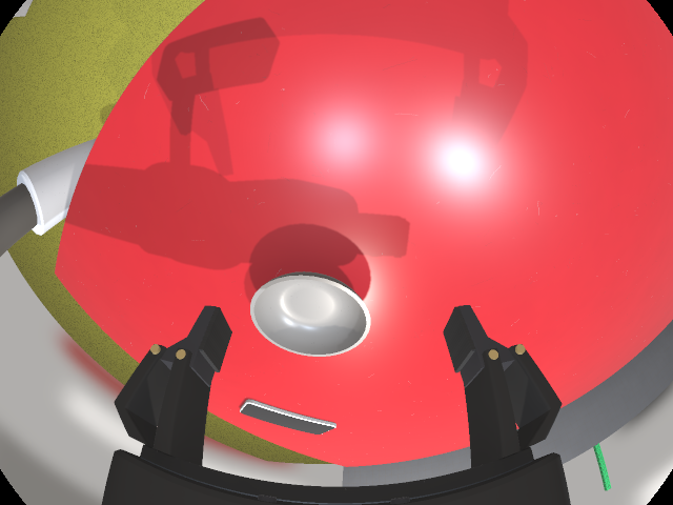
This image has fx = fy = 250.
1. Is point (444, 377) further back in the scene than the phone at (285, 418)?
No.
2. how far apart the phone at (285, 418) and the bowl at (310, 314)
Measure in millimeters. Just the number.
261
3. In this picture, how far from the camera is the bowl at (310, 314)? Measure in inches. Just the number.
7.5
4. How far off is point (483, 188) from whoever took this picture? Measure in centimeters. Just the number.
13.1
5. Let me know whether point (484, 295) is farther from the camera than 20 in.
No.
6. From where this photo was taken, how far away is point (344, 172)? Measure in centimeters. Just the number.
13.3
